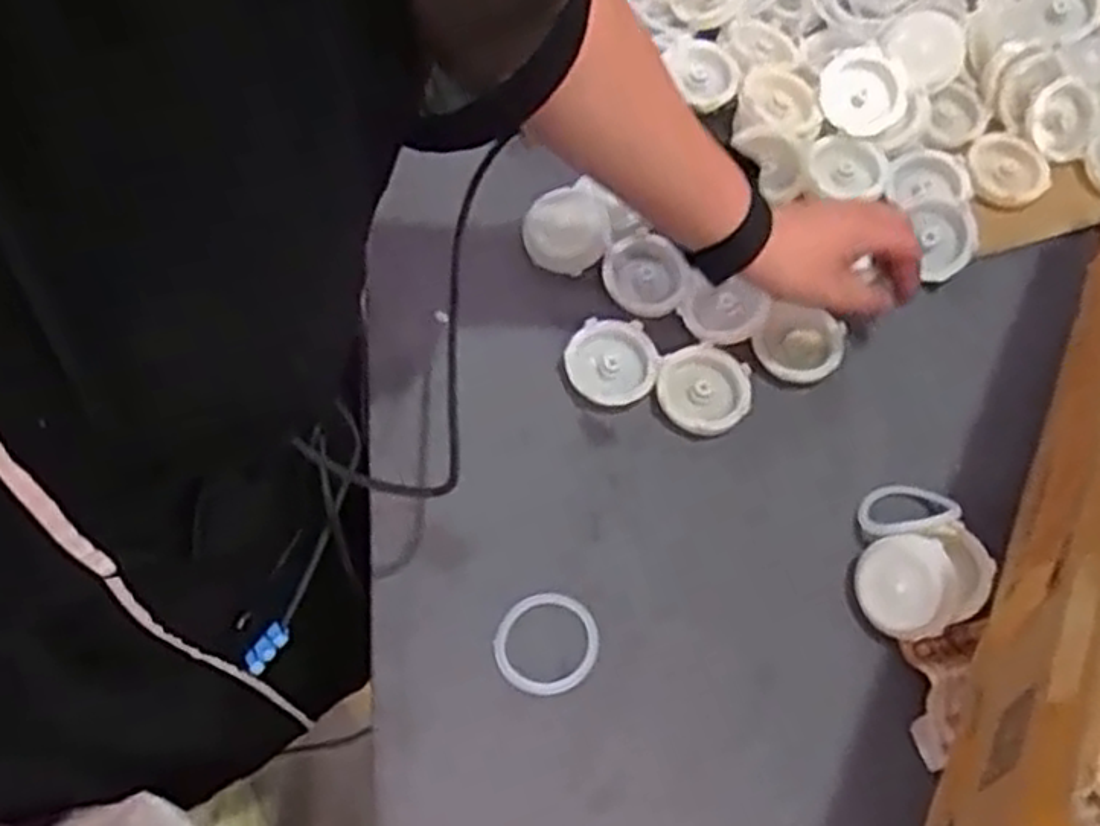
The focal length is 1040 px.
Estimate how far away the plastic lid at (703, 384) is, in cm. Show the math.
Edges: (655, 390), (752, 390)
Real size ≈ 6.2 cm
Size in the image = 752 - 655 = 97 px
Distance from the camera = focal length × real size / size in the image = 1040 × 6.2 / 97 = 66.5 cm
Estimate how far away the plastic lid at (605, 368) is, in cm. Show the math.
Edges: (562, 359), (661, 359)
Real size ≈ 6.4 cm
Size in the image = 661 - 562 = 99 px
Distance from the camera = focal length × real size / size in the image = 1040 × 6.4 / 99 = 67.2 cm
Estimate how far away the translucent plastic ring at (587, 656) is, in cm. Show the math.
Edges: (492, 644), (599, 644)
Real size ≈ 6.2 cm
Size in the image = 599 - 492 = 107 px
Distance from the camera = focal length × real size / size in the image = 1040 × 6.2 / 107 = 60.3 cm
